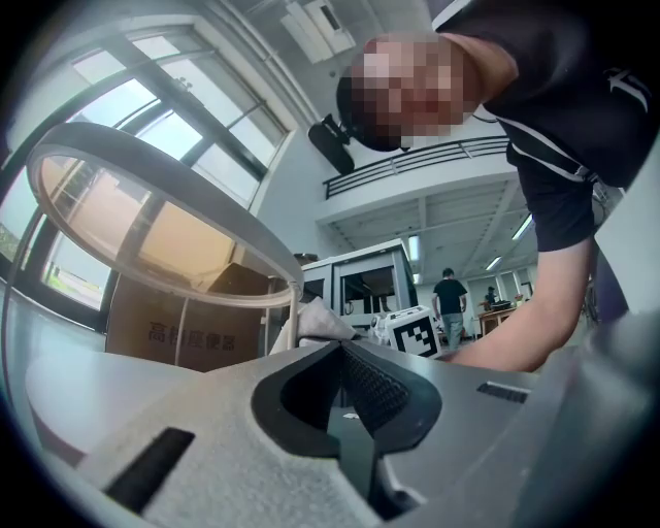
[request] I need the actual distance from the point at (349, 231) to the thin white counter leg located at (293, 322), not the on-screen one. Report lengths in m.
[reply] Around 3.67 metres
[request] I need the actual distance from the point at (335, 226) to the point at (407, 231), not the on-screen one. Report lengths in m.
[reply] Around 1.76 metres
[request] I need the actual distance from the point at (418, 285) to the point at (333, 239), not the on-screen one. Report lengths in m.
[reply] Around 4.28 metres
